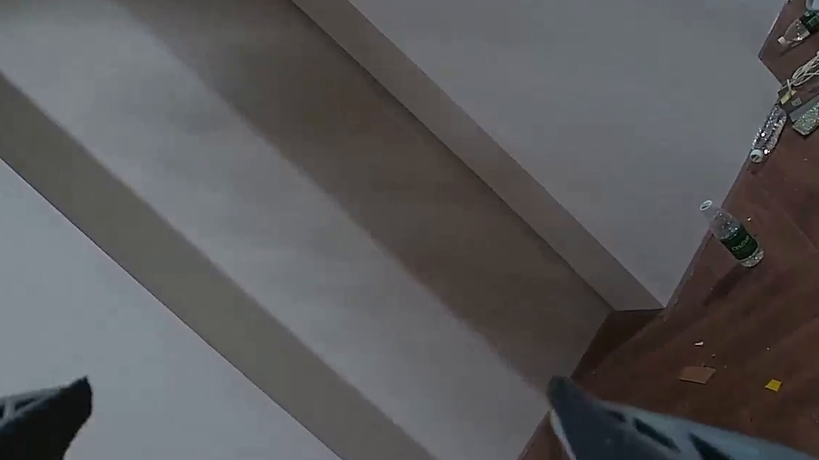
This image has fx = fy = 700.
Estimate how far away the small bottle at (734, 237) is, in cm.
156.0
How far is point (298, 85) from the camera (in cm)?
173.6
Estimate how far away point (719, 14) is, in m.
1.94
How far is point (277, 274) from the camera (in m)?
1.64
